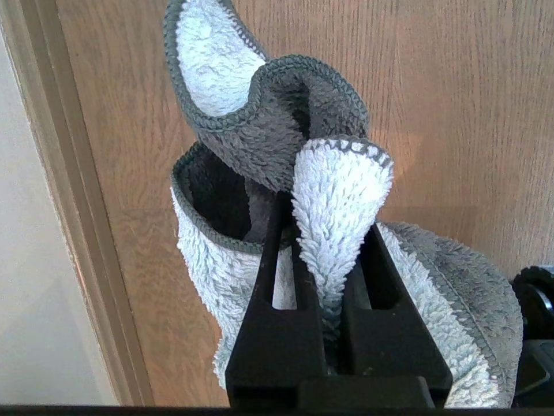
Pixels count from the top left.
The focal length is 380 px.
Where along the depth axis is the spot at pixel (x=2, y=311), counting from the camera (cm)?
35.3
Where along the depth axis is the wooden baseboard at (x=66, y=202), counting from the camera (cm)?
42.9
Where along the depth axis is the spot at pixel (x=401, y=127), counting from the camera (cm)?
45.5
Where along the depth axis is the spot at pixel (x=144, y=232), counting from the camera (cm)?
51.6
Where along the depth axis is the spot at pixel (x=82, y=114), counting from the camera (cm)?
44.9
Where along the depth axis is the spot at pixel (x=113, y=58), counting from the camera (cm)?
42.7
